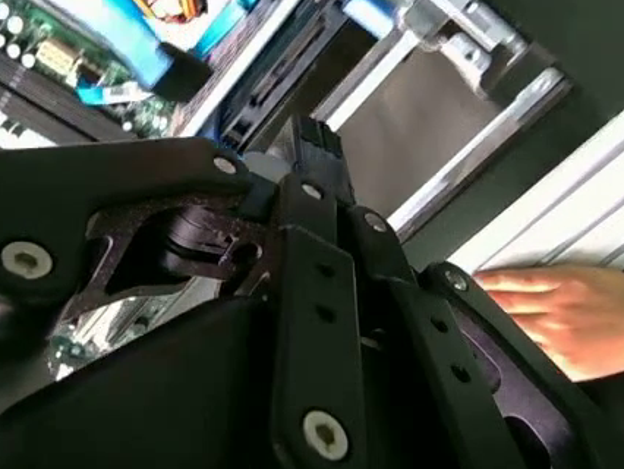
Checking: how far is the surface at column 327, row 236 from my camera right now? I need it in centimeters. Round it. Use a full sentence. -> The camera is separated from the surface at column 327, row 236 by 11 cm.
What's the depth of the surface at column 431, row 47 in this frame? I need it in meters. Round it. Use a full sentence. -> The surface at column 431, row 47 appears at a camera distance of 0.19 m.
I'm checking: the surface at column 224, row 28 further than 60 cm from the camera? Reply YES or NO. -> NO
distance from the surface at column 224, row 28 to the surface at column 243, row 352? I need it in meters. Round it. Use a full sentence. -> The direct distance between the surface at column 224, row 28 and the surface at column 243, row 352 works out to 0.21 m.
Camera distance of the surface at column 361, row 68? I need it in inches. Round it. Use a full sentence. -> The surface at column 361, row 68 is at a depth of 8 in.
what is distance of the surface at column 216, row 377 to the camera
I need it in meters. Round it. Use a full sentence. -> The surface at column 216, row 377 has a depth from the camera of 0.08 m.
